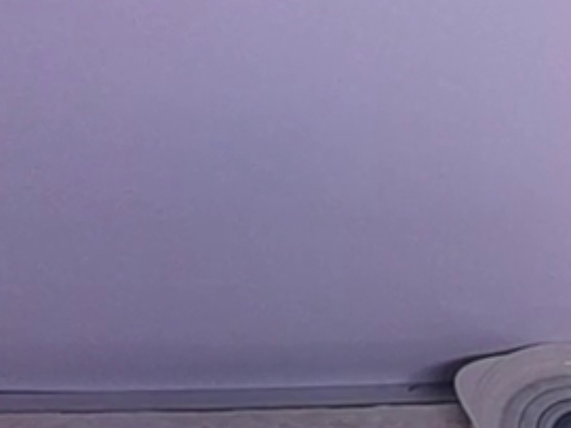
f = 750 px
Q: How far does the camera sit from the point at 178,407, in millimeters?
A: 537 millimeters.
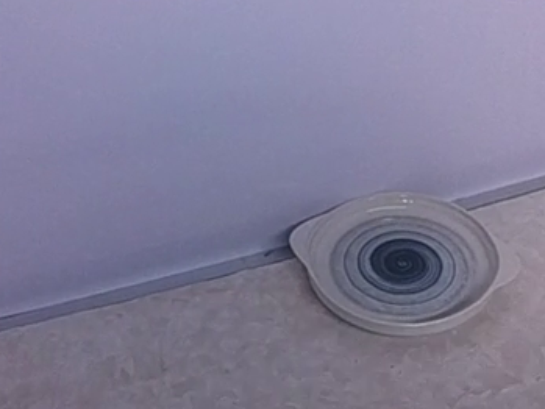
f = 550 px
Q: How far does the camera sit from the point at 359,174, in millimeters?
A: 574 millimeters.
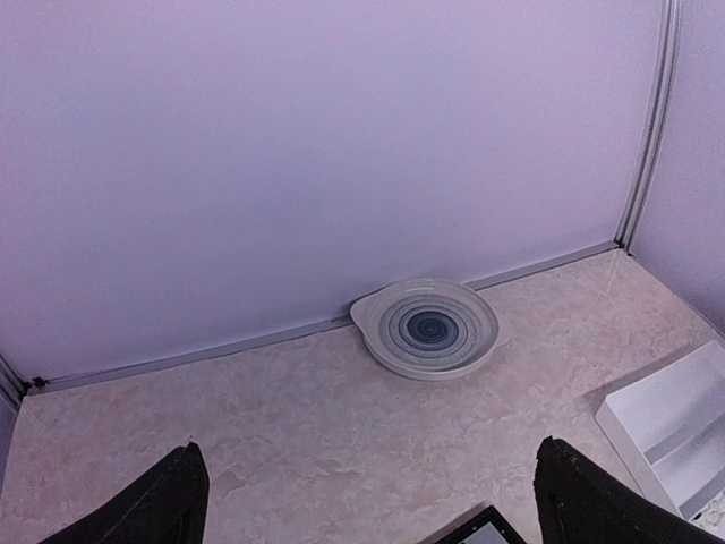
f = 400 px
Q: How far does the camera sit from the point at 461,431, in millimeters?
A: 416 millimeters.
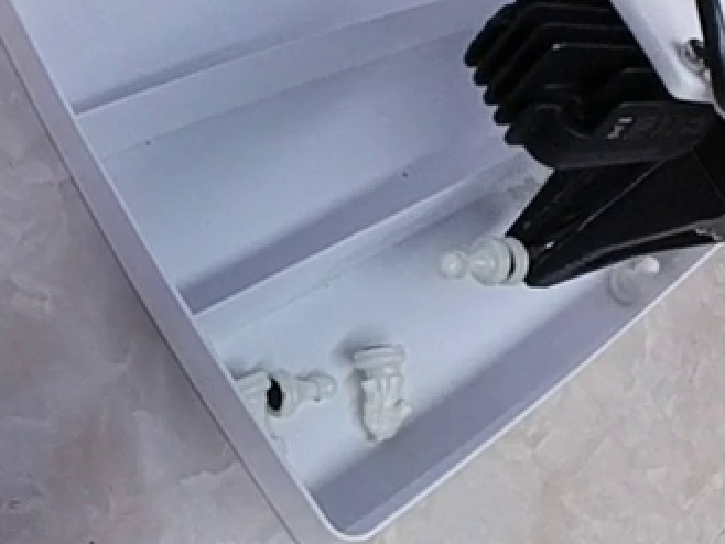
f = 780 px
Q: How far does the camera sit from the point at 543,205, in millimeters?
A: 238 millimeters.
